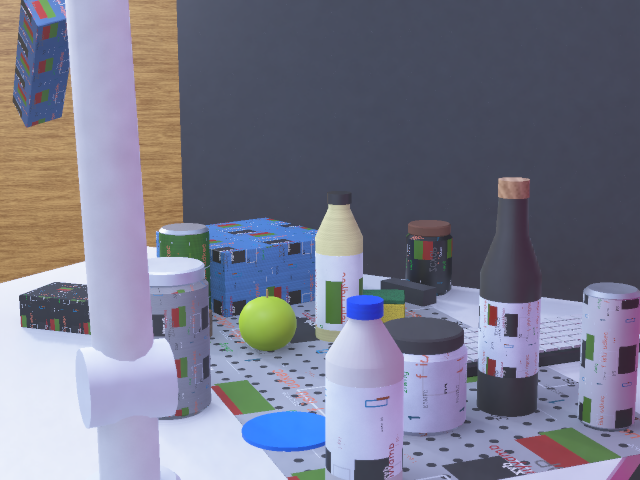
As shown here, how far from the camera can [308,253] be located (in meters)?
1.42

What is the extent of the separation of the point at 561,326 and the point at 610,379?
0.31 meters

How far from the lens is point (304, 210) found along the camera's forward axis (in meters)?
1.80

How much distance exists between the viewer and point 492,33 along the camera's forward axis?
5.126 feet

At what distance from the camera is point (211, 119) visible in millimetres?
1867

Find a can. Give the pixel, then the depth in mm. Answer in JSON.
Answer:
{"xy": [609, 356], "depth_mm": 935}

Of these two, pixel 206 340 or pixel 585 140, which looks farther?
pixel 585 140

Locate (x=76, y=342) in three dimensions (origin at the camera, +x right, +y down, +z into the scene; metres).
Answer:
(-0.300, 0.126, 1.244)

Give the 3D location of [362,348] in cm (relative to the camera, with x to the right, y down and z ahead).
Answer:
(3.4, 8.6, 80.0)

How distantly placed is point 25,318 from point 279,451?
532mm

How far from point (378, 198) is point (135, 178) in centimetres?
100.7

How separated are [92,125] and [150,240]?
109.03 inches

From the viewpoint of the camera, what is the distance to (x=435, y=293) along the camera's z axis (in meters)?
1.42

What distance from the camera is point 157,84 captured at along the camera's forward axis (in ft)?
11.04

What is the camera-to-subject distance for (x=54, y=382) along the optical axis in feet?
3.60

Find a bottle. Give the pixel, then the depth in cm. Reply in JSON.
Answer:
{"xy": [364, 397], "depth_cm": 79.8}

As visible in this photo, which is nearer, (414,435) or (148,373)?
(148,373)

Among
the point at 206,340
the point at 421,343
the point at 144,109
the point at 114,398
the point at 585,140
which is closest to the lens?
the point at 114,398

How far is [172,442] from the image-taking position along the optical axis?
0.93m
